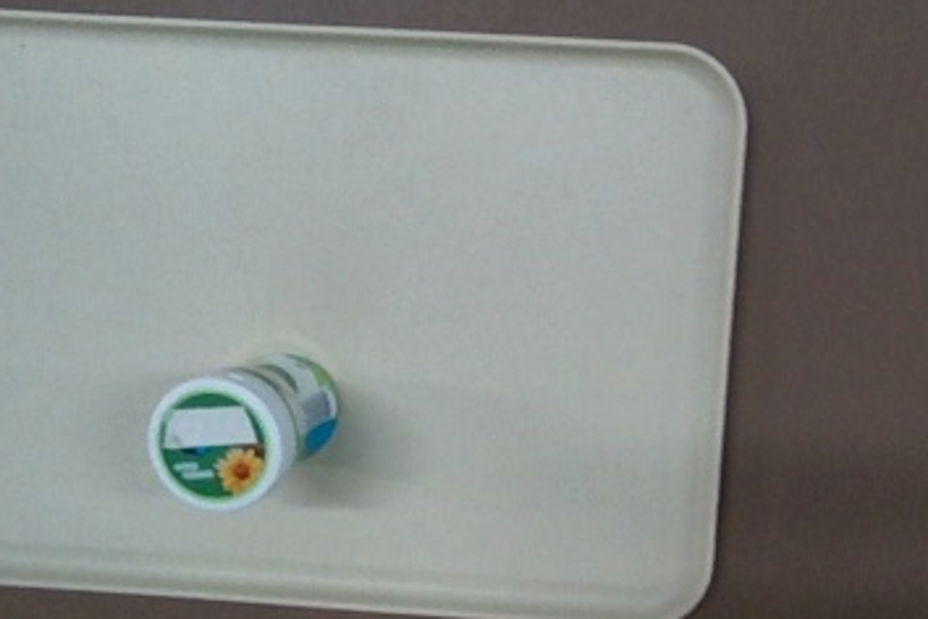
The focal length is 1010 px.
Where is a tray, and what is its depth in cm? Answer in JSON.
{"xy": [522, 211], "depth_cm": 46.0}
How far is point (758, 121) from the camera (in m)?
0.45
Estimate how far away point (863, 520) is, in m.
0.48
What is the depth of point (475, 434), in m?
0.48
